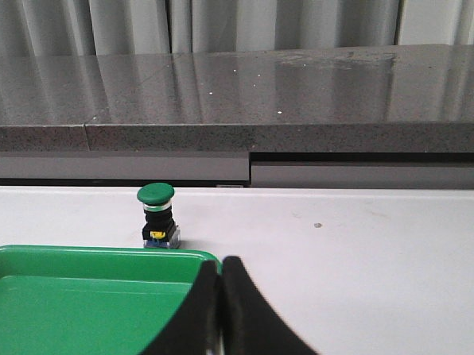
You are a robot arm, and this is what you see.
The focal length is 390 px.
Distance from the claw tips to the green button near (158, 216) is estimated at 28.8 centimetres.
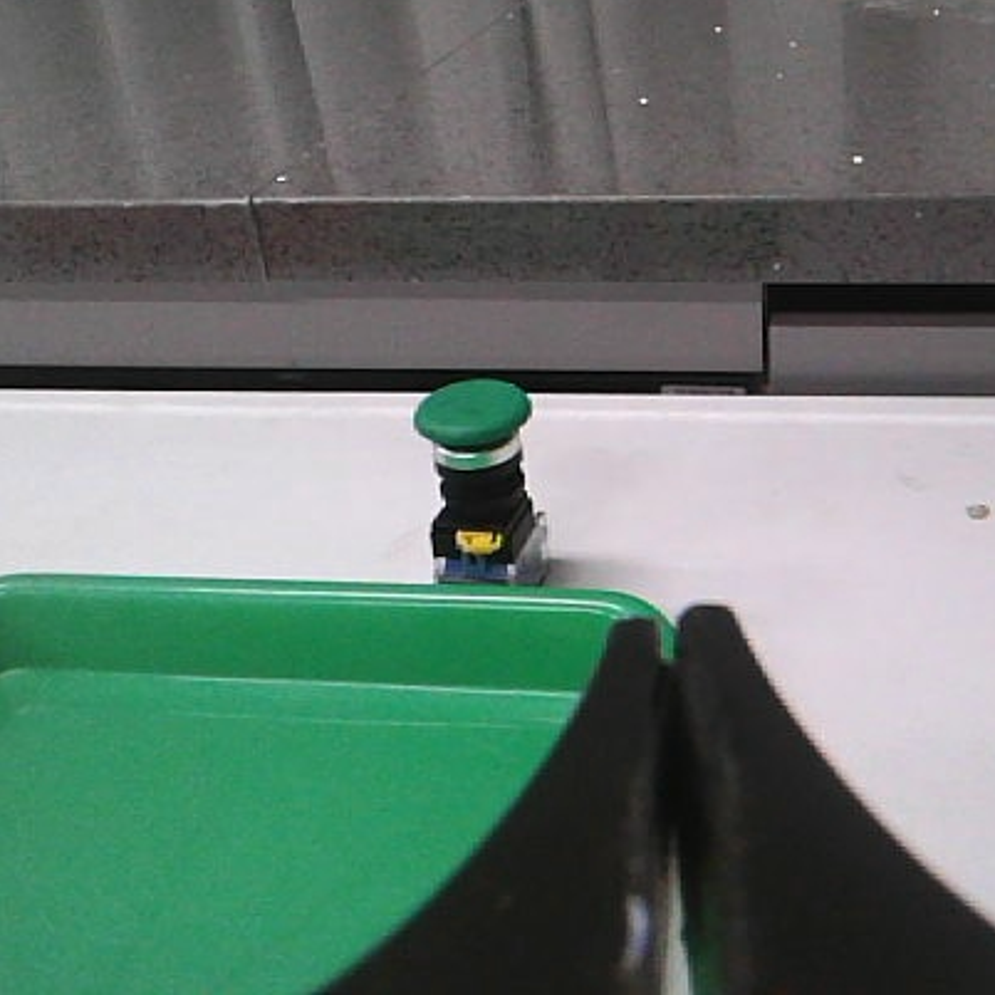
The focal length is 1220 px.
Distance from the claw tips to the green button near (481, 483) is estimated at 28.7 centimetres.
